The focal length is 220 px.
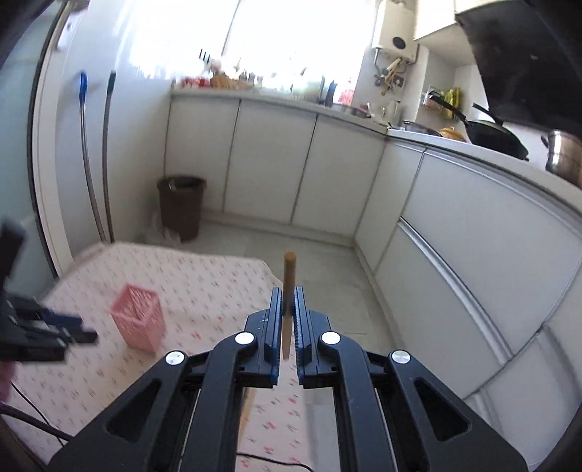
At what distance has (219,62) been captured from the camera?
4.086 feet

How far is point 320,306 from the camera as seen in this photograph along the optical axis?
2.942 feet

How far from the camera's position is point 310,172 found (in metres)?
1.166

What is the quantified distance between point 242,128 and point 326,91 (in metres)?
0.743

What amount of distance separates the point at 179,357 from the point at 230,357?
0.72 inches

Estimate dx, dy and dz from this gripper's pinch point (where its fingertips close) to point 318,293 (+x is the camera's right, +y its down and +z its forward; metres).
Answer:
(0.136, 0.201, 0.838)

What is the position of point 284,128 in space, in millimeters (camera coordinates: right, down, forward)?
(-14, -573, 1048)

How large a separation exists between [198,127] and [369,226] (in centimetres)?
107.2

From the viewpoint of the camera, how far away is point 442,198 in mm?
602

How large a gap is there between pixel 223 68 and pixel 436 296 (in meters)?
1.912

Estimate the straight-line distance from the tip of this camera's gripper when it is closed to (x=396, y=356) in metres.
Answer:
0.075

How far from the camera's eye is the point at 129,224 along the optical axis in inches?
35.32

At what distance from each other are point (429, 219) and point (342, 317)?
1.679ft

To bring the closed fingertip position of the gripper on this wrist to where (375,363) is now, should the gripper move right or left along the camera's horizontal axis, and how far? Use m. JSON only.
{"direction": "right", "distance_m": 0.031}

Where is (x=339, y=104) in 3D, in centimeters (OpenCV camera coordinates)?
(31.6, -82.1, 114.6)

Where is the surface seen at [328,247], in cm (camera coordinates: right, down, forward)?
(25.0, 4.4, 134.7)

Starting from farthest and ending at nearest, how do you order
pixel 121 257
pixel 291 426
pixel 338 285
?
pixel 338 285 → pixel 121 257 → pixel 291 426

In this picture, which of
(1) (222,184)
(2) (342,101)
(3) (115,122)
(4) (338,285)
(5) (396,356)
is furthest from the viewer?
(2) (342,101)

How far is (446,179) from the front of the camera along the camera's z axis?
58.2 centimetres

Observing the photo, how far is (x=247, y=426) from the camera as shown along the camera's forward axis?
0.251 m

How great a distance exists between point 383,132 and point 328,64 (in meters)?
0.872

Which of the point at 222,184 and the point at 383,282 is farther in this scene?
the point at 222,184

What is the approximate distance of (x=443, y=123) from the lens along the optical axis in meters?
1.137

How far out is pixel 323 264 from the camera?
46.22 inches

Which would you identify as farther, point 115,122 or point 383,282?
point 383,282

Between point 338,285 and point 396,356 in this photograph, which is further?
point 338,285

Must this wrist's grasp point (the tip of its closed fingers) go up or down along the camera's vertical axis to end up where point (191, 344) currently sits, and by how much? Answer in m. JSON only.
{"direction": "down", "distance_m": 0.159}
